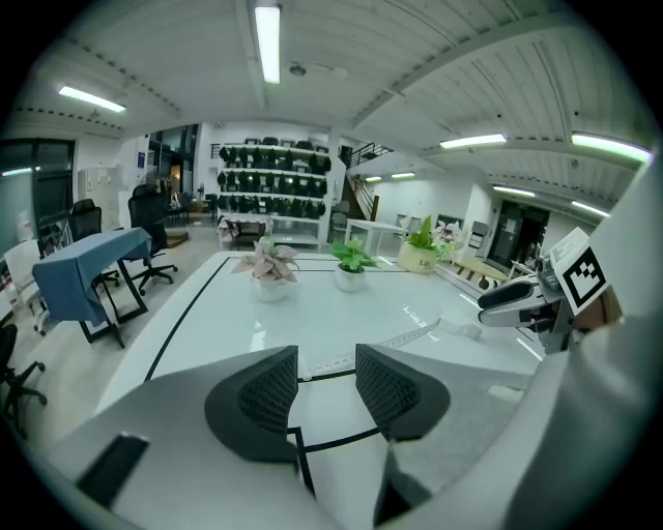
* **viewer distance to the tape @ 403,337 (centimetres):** 20.4
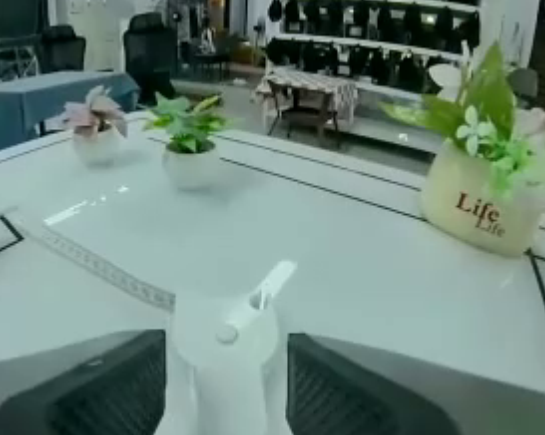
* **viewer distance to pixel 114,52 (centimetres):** 396.1
